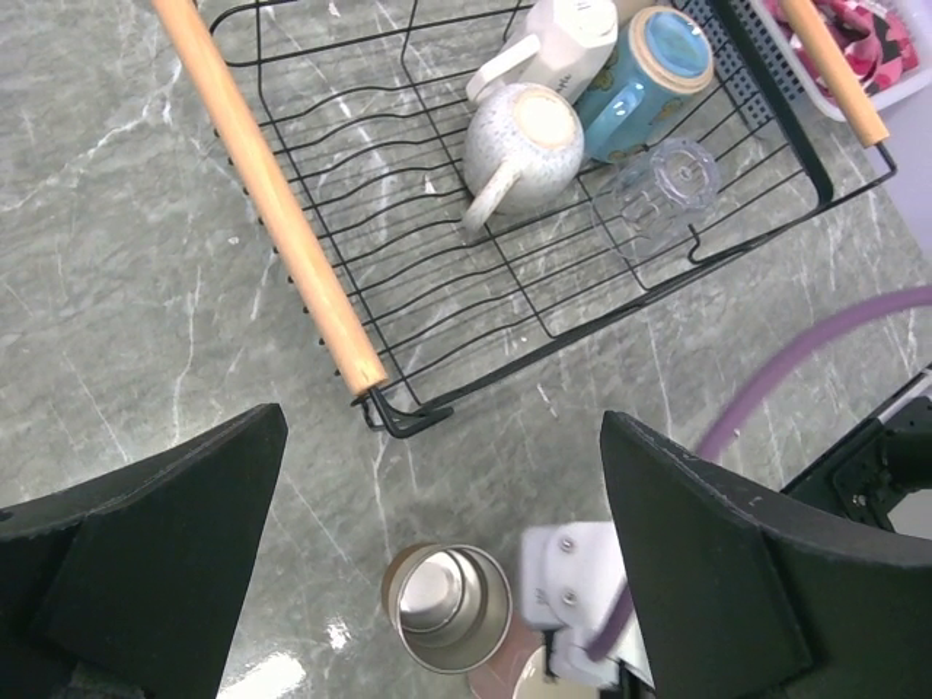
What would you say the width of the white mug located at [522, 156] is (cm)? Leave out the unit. 9.5
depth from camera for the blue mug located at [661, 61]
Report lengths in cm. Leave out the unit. 45.7
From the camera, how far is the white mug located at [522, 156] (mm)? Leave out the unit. 436
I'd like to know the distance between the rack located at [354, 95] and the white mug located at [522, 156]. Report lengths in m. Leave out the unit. 0.186
